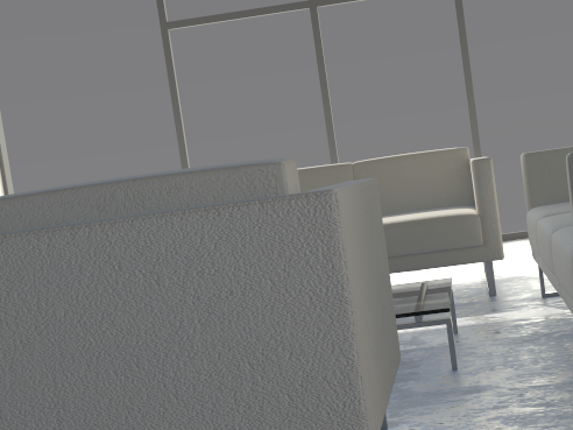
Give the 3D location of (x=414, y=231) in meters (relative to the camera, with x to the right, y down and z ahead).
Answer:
(0.55, 0.07, 4.39)

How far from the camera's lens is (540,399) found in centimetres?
248

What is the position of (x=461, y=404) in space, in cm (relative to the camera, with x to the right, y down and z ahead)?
(44, 48, 255)

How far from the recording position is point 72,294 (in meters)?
1.71

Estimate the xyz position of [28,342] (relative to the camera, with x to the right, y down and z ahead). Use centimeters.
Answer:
(-42, 21, 173)

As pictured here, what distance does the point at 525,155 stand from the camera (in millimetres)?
4097

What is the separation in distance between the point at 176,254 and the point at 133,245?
0.07 metres

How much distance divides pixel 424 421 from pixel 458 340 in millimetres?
1026

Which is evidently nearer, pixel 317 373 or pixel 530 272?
pixel 317 373

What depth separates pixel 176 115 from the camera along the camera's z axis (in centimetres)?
716

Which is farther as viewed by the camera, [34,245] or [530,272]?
[530,272]

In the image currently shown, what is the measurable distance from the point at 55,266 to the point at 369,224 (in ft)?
2.17

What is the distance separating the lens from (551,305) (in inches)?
153

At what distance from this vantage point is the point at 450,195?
16.3 feet

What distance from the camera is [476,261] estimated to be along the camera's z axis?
4.37 meters

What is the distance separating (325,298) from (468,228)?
280 centimetres

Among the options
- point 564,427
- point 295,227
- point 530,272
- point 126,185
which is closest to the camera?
point 295,227

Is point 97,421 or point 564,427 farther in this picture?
point 564,427

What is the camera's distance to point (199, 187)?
5.68 feet

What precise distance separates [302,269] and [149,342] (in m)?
0.28

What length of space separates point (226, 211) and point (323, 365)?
290 millimetres

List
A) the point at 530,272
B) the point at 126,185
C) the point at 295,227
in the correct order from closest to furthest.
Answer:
the point at 295,227 → the point at 126,185 → the point at 530,272

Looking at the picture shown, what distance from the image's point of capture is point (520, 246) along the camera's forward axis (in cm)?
637
